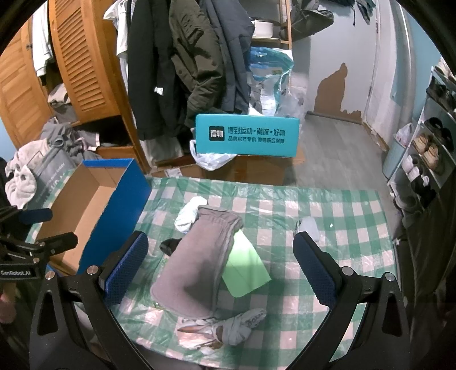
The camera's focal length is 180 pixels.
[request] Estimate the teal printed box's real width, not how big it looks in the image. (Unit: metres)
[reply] approx. 0.135 m
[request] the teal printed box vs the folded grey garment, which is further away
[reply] the teal printed box
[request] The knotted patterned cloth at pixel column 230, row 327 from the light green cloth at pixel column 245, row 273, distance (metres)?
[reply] approx. 0.115 m
